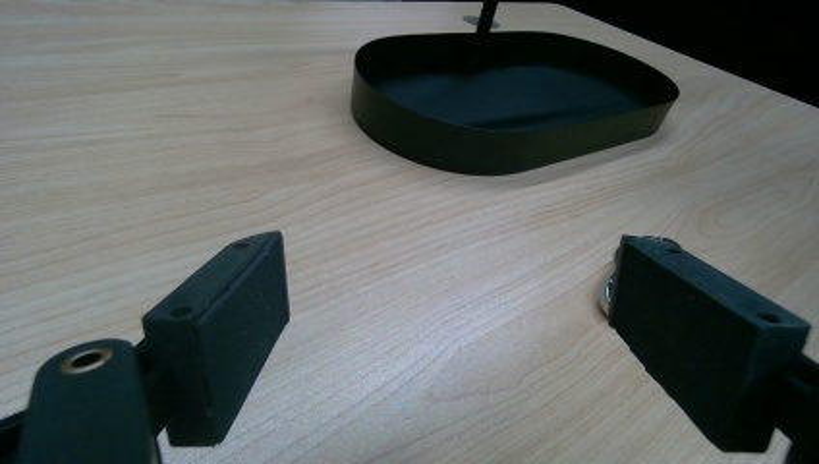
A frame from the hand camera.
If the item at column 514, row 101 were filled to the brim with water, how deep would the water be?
3 centimeters
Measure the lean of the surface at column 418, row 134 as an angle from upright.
2 degrees
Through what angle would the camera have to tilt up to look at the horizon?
41 degrees
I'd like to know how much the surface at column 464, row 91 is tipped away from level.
2 degrees
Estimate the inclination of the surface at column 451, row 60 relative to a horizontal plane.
79 degrees
